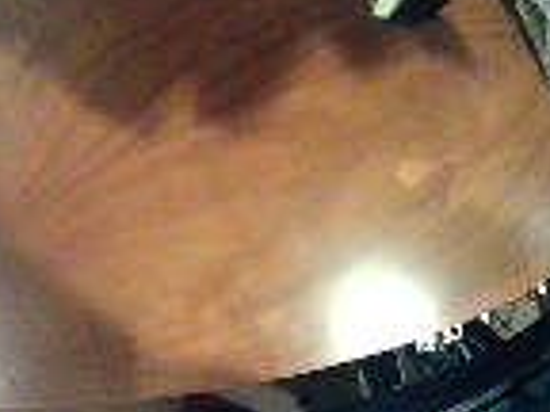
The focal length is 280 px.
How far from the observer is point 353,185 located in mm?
118

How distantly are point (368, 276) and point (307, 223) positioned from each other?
0.114 feet

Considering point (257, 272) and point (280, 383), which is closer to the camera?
point (257, 272)

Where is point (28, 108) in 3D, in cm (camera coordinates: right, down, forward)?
(-10.3, -5.3, 9.8)

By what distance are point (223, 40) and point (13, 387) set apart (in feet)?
0.807

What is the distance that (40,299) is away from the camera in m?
0.109

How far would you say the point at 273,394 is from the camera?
0.941 m

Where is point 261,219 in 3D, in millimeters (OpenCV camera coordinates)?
(-5, 5, 116)

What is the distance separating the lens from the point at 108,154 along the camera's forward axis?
4.17 inches

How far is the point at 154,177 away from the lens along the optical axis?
0.109m

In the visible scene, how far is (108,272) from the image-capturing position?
0.111m

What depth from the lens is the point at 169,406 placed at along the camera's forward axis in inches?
36.66

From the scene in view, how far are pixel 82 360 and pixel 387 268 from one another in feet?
0.528

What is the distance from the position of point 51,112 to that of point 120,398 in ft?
0.522

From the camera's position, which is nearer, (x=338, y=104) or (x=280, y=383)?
(x=338, y=104)

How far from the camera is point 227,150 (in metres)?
0.111

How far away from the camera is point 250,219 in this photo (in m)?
0.115

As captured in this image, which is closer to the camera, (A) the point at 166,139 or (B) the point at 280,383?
(A) the point at 166,139

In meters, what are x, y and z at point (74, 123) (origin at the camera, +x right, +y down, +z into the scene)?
(-0.079, -0.040, 0.102)

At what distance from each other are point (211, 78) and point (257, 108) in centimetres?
2.0

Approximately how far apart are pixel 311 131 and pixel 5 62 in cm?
14.1
